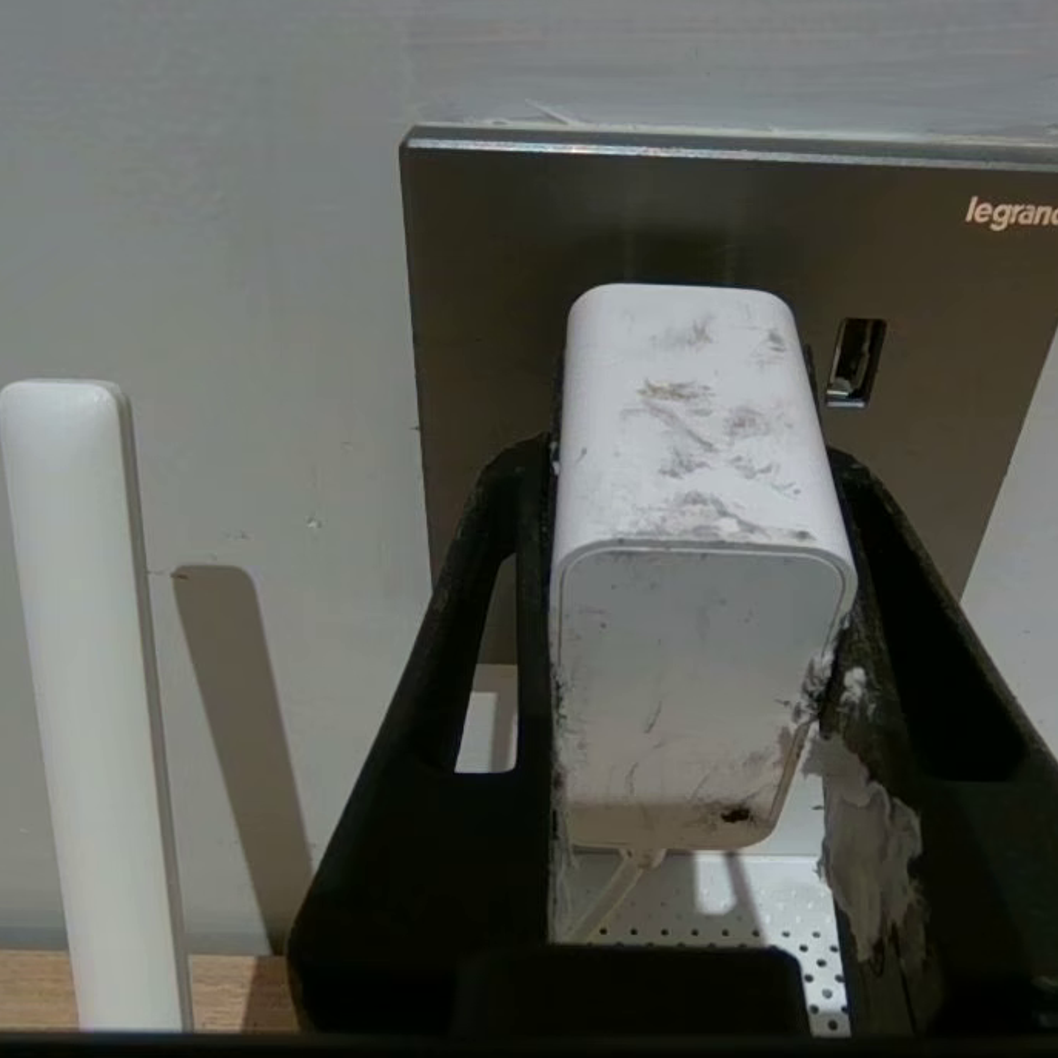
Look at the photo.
Is the white adapter's width bigger than 74 mm? -> No
Can you estimate how long the white adapter is? (in millimeters) -> 69 mm
What's the camera's distance to the grey wall socket? (in millimeters) -> 139 mm
What's the camera's distance to the white adapter? (in millimeters) -> 100 mm
